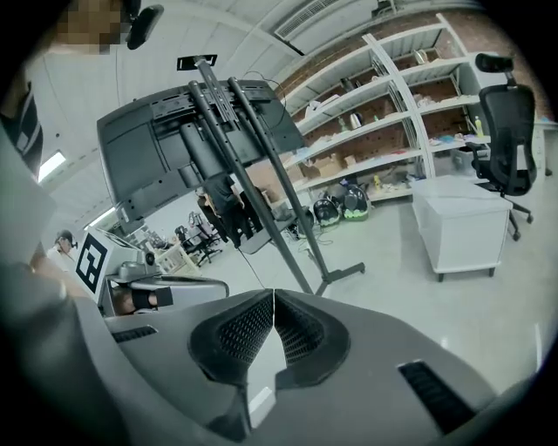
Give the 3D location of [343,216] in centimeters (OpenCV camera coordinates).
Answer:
(93.1, -8.6, 171.7)

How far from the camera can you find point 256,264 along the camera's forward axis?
1.75 m

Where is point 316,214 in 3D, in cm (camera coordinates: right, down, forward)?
(53.0, -10.7, 173.7)

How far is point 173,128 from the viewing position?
46.7cm

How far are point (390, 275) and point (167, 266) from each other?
375.1 cm

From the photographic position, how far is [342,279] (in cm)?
93.4

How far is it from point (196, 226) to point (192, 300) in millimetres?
3018

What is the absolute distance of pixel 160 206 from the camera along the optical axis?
0.45 meters

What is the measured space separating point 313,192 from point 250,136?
7.086 ft

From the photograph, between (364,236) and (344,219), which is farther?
(344,219)

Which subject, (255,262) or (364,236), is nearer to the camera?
(364,236)

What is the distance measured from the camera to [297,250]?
1590mm

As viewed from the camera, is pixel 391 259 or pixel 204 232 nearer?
pixel 391 259

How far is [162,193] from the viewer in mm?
432

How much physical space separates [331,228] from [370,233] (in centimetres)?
52.2

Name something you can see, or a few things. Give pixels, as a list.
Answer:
- office chair (505, 140)

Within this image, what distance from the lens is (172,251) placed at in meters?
1.96

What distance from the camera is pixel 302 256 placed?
144.2 cm
